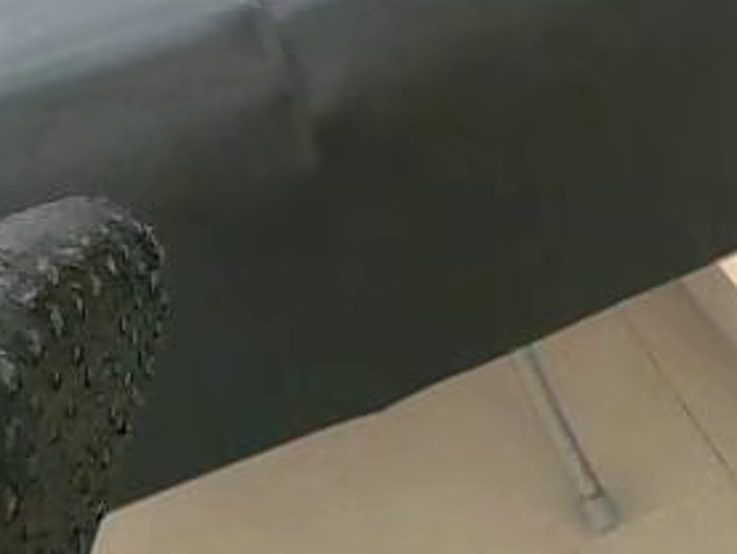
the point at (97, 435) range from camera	8.8 centimeters
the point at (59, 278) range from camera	8.1 centimeters
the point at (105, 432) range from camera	9.0 centimeters
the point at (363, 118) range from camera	21.8 centimeters
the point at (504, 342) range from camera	25.5 centimeters
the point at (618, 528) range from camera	86.4 centimeters
